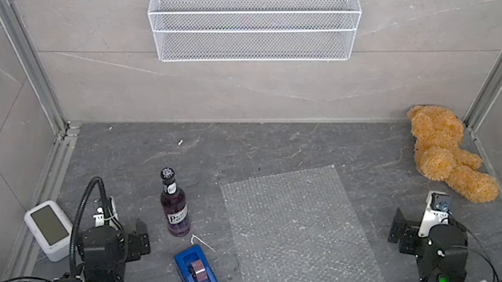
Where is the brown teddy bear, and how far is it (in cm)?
(441, 159), 94.9 cm
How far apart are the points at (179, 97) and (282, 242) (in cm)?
50.9
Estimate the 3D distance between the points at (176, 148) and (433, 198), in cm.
66.6
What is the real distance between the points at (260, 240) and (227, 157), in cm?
27.3
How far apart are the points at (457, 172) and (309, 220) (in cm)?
37.5
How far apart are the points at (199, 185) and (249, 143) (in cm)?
19.2
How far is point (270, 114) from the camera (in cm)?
125.7
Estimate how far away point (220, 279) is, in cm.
93.8
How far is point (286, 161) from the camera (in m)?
1.147
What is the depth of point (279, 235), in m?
0.995
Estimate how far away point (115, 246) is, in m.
0.757
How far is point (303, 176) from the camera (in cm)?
111.6
